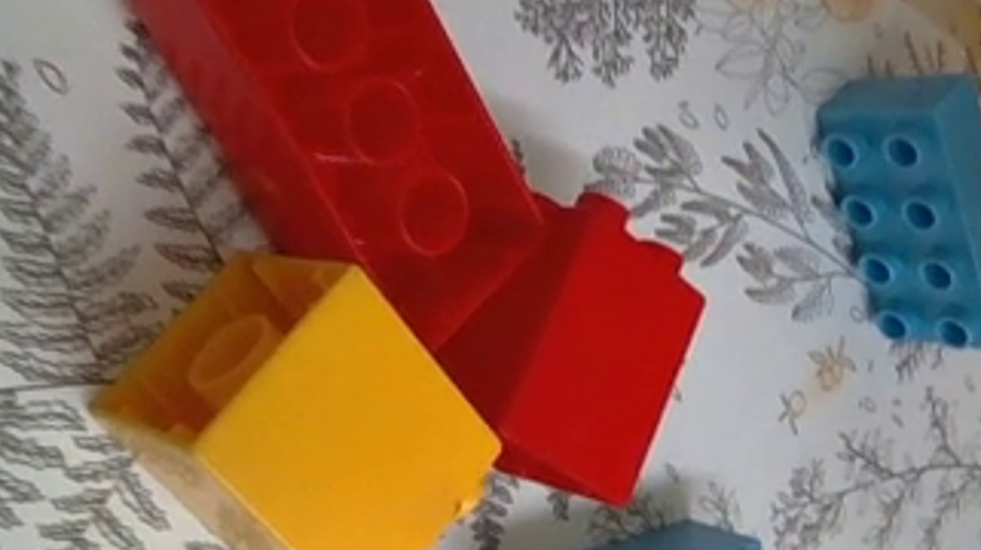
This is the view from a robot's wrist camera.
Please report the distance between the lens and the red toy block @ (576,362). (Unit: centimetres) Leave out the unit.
18.3
